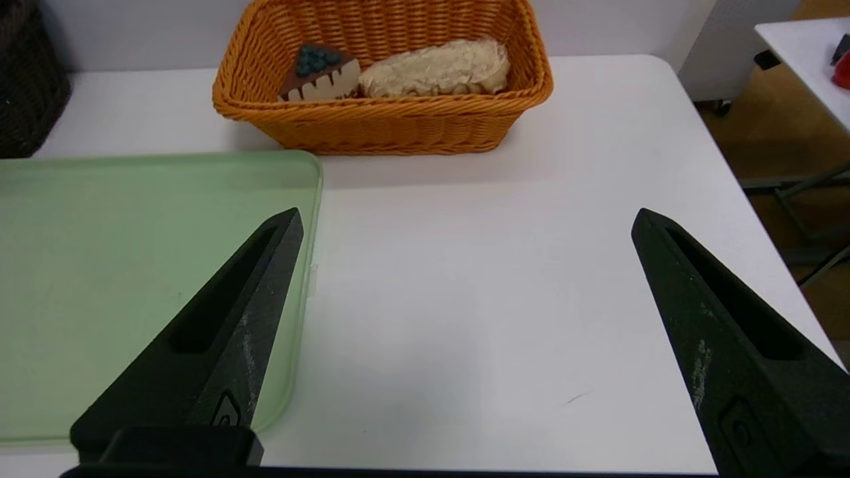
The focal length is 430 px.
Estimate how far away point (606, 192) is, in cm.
42.8
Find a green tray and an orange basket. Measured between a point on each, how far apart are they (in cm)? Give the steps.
Green tray: at (125, 228), depth ≈ 40.0 cm
Orange basket: at (426, 125), depth ≈ 40.9 cm
Offset across the image ≈ 29.8 cm
Depth offset = 40.9 − 40.0 = 0.9 cm
Distance = √(offset across the image² + depth offset²) = √(29.8² + 0.9²) = 29.8 cm
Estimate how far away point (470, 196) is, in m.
0.425
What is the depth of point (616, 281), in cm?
36.2
